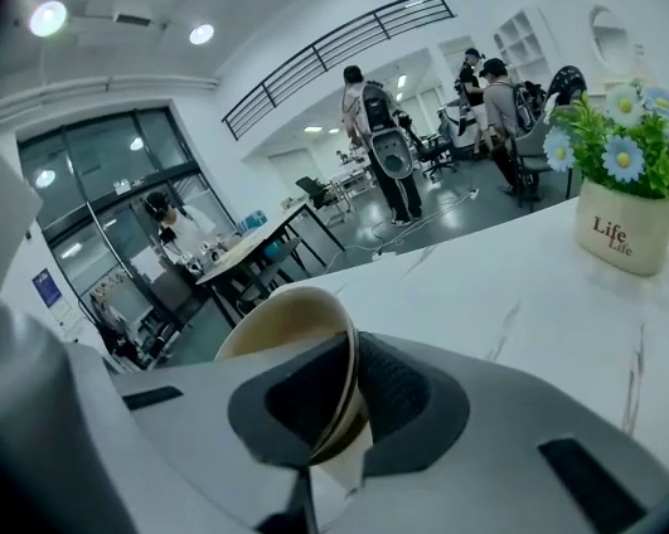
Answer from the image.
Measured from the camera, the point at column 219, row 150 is 383 centimeters away.
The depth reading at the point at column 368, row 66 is 249 centimeters.
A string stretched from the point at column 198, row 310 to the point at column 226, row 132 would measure 430 centimeters.
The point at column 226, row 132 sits 394 centimeters from the camera.
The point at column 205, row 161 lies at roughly 357 centimeters from the camera.
